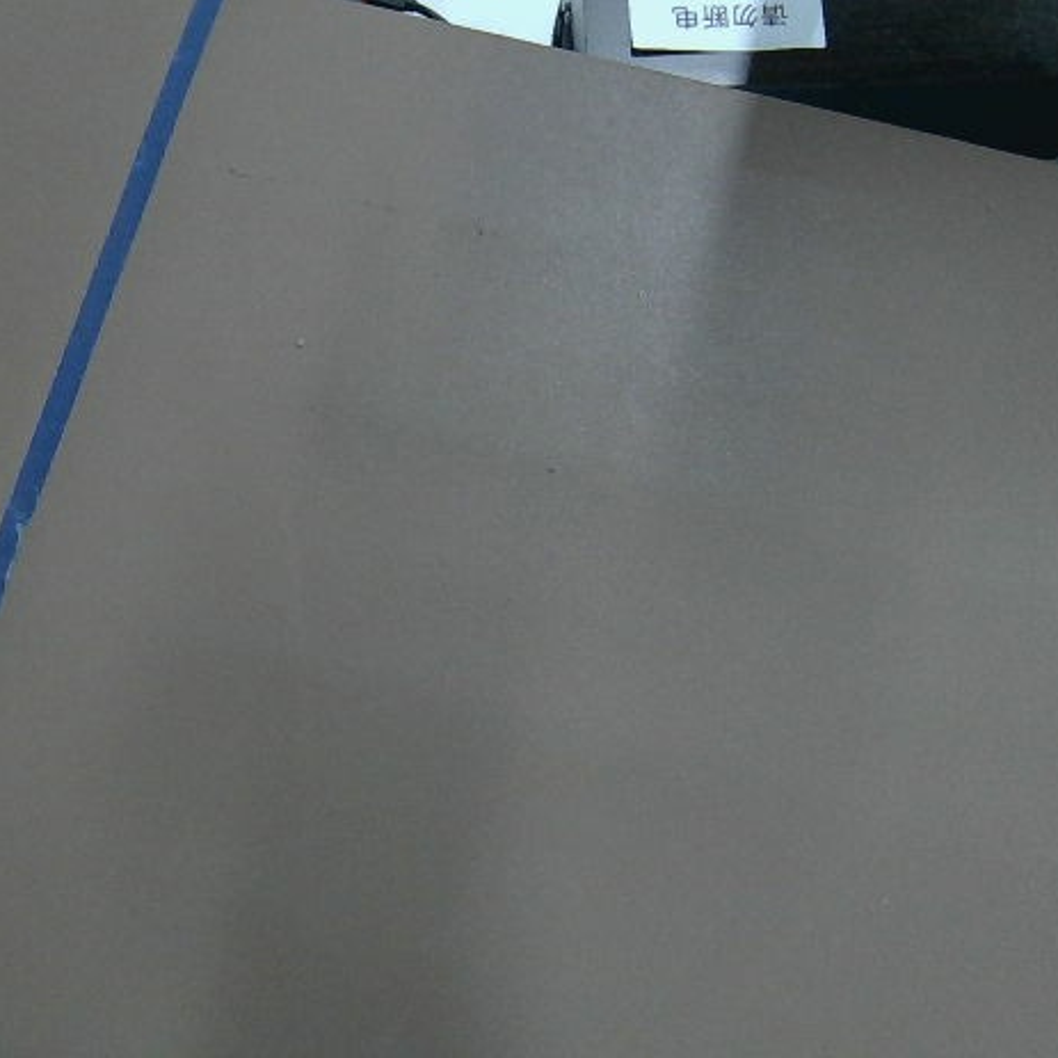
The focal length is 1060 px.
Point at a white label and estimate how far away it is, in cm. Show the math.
Pixel: (723, 7)
Edges: (629, 6), (821, 6)
Size in pixels = 821 - 629 = 192 px
Real size ≈ 7.9 cm
Distance from the camera = focal length × real size / size in pixels = 1060 × 7.9 / 192 = 43.6 cm
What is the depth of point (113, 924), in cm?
34.4
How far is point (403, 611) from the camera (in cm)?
36.2
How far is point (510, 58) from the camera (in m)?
0.401
